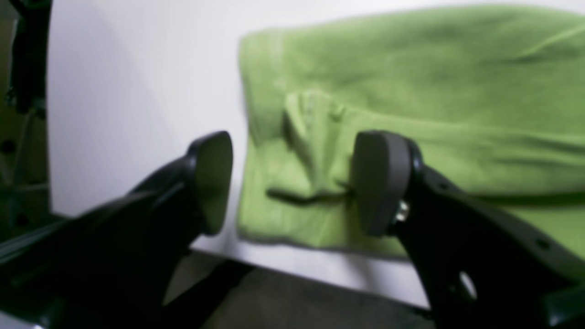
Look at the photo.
### distance camera the dark stand at (28, 55)
A rough figure will do.
735 millimeters

### Give me the depth of the spot at (95, 32). A rough figure will do.
182 millimeters

### distance camera the spot at (523, 192)
A rough figure will do.
108 millimeters

### Going by depth from the camera, is the spot at (145, 89) the nearer one relative to the spot at (324, 244)? (yes/no)
No

### What distance separates the spot at (395, 199) from the camera? A rough figure will do.
78 millimeters

### What is the distance between the camera and the spot at (561, 54)? A rough figure will do.
107 millimeters

